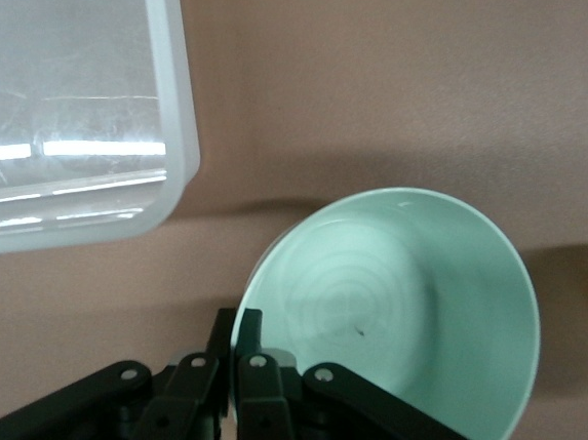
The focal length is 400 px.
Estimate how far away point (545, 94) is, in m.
0.185
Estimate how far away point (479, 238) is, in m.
0.145
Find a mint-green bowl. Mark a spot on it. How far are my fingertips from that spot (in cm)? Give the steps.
Where the fingertips would meet: at (237, 348), depth ≈ 16.4 cm
Mint-green bowl: at (397, 285), depth ≈ 17.8 cm
Forward = object depth − fingertip depth = 17.8 − 16.4 = 1.4 cm
Right of the fingertips ≈ 7.1 cm
Down from the fingertips ≈ -2.3 cm
Straight-line distance = √(forward² + right² + down²) = √(1.4² + 7.1² + (-2.3)²) = 7.6 cm
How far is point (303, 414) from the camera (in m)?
0.108
